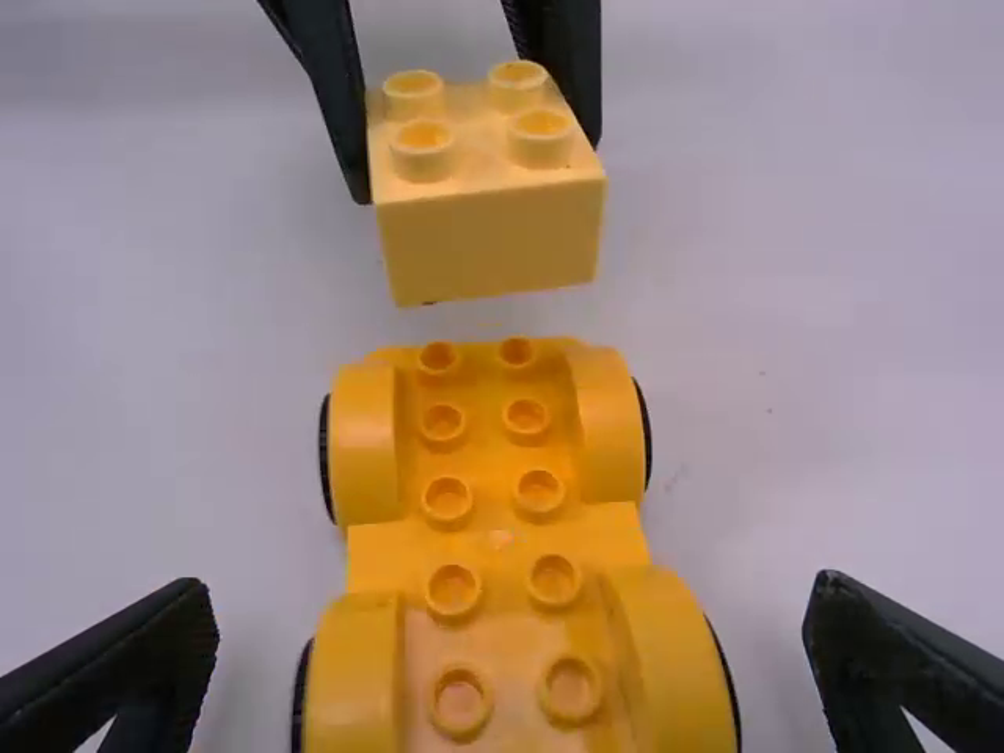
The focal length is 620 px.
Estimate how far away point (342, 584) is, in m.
0.122
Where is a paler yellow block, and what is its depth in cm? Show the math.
Position in the image: (487, 171)
Endpoints: (371, 192), (600, 165)
Apparent size = √((600 − 371)² + (192 − 165)²) = 231 px
Actual size ≈ 3.2 cm
Depth = focal length × actual size ÷ apparent size = 620 × 3.2 ÷ 231 = 8.6 cm
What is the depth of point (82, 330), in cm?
16.5
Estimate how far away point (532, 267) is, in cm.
9.2
